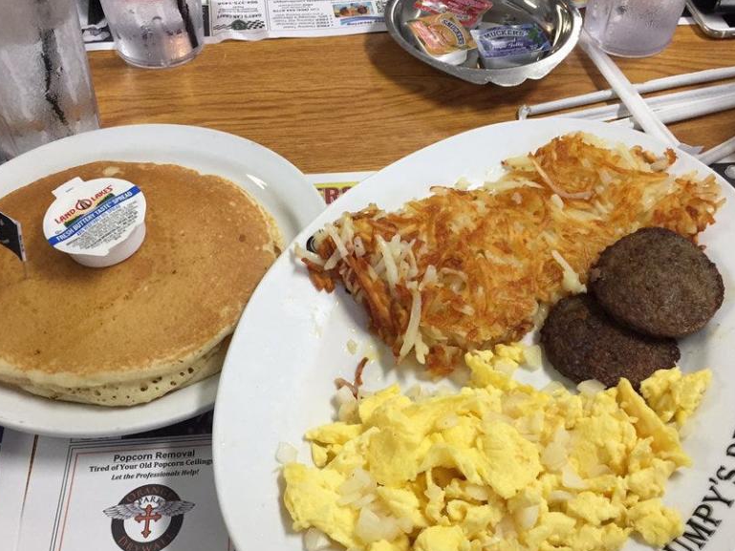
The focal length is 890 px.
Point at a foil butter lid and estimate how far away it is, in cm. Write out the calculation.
Location: (97, 221)
Endpoints: (42, 224), (143, 217)
Size in pixels = √((143 − 42)² + (224 − 217)²) = 101 px
Actual size ≈ 4.5 cm
Distance = focal length × actual size ÷ size in pixels = 890 × 4.5 ÷ 101 = 39.7 cm
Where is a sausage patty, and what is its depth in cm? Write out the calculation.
Location: (658, 284)
Endpoints: (593, 266), (723, 300)
Size in pixels = √((723 − 593)² + (300 − 266)²) = 134 px
Actual size ≈ 5.9 cm
Distance = focal length × actual size ÷ size in pixels = 890 × 5.9 ÷ 134 = 39.2 cm
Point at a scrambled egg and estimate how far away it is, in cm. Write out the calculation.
Location: (492, 479)
Endpoints: (289, 511), (681, 448)
Size in pixels = √((681 − 289)² + (511 − 448)²) = 397 px
Actual size ≈ 15.0 cm
Distance = focal length × actual size ÷ size in pixels = 890 × 15.0 ÷ 397 = 33.6 cm
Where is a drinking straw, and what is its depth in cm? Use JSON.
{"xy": [660, 84], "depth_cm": 53.6}
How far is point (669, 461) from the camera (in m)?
0.343
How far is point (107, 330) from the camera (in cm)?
37.5
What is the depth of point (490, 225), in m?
0.407
